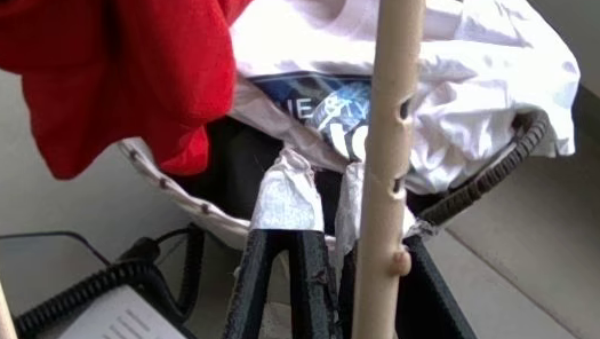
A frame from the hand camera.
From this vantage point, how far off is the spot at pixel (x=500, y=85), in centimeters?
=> 63.1
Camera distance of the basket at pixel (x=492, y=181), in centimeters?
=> 55.2
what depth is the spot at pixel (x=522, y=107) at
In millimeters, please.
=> 620
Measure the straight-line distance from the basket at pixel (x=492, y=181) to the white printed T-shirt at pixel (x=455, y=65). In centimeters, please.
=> 13.9
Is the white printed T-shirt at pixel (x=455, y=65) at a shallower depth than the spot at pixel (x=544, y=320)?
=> yes
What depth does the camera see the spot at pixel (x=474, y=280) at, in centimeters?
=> 95.2
